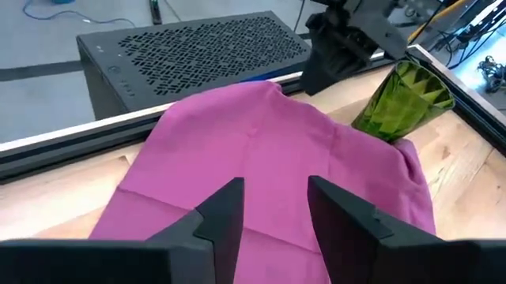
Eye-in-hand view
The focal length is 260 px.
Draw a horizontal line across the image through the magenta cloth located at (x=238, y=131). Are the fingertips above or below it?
Below.
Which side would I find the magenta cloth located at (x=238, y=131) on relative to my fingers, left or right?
Left.
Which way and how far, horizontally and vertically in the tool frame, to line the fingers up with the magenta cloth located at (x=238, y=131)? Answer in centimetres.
Left: 3.3 centimetres / down: 4.1 centimetres.
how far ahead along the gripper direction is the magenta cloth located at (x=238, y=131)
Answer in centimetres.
21.9 centimetres.
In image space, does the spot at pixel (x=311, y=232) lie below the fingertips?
Yes.
